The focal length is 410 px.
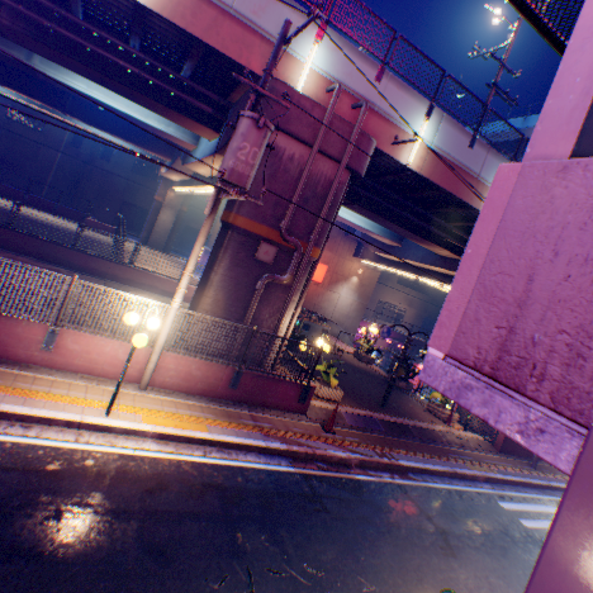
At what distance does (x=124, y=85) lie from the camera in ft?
45.5

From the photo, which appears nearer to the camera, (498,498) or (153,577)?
(153,577)

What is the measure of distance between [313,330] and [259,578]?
18752 millimetres

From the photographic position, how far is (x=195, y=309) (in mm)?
12818

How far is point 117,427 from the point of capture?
879 centimetres

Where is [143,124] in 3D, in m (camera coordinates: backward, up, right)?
(-19.90, 8.52, -7.45)

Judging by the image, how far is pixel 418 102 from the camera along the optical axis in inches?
565

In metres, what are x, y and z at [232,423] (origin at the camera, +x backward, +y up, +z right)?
(-10.72, -3.18, -1.58)

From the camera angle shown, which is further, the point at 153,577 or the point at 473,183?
the point at 473,183

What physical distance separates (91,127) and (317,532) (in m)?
31.3

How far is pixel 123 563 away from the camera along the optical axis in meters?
6.01

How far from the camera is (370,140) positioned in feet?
43.1

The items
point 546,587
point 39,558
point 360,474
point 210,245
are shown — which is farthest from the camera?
point 210,245

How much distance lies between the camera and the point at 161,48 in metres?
13.4

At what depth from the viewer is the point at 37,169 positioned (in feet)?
147

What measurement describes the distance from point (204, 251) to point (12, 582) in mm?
33958

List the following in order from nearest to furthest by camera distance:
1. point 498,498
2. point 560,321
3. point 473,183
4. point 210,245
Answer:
1. point 560,321
2. point 498,498
3. point 473,183
4. point 210,245

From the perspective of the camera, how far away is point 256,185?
1221 cm

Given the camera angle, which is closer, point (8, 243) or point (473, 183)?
point (473, 183)

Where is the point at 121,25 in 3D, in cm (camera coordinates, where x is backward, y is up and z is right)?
(-1306, 890, -571)

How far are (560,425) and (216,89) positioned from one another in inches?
642

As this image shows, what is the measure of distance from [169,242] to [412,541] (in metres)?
37.4

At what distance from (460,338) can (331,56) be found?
532 inches
